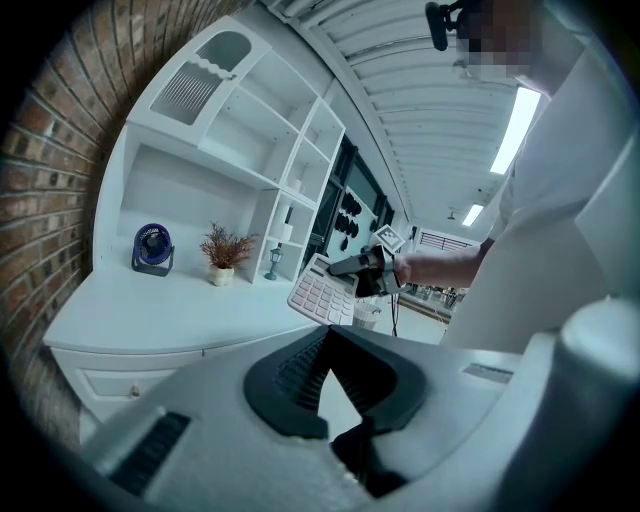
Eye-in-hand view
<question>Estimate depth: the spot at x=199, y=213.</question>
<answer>654 millimeters</answer>
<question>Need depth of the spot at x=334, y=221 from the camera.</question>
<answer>2038 millimeters</answer>
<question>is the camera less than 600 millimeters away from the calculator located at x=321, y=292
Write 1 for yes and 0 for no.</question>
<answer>1</answer>
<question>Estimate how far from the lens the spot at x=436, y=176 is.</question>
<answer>2209 millimeters</answer>
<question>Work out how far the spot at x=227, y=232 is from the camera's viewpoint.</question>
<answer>802 millimeters</answer>
